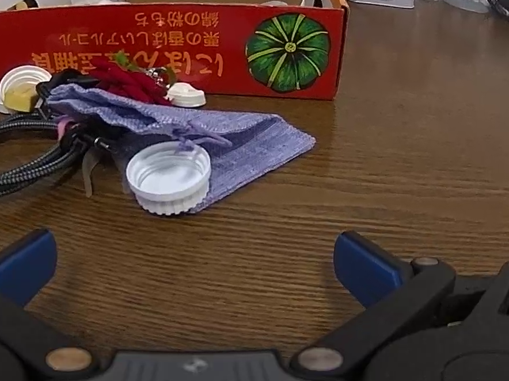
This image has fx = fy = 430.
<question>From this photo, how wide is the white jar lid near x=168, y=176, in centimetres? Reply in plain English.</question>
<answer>A grasp on the white jar lid near x=168, y=176 requires a jaw opening of about 3.9 cm.</answer>
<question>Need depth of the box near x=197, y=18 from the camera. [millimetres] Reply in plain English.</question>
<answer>The estimated depth of the box near x=197, y=18 from the camera is 285 mm.</answer>
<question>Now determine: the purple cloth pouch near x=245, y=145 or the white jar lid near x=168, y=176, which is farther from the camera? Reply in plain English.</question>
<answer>Between the white jar lid near x=168, y=176 and the purple cloth pouch near x=245, y=145, the one that lies farther from the camera is the purple cloth pouch.</answer>
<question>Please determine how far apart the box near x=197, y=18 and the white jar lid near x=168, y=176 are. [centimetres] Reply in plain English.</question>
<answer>From the box near x=197, y=18 to the white jar lid near x=168, y=176 it is 13.0 cm.</answer>
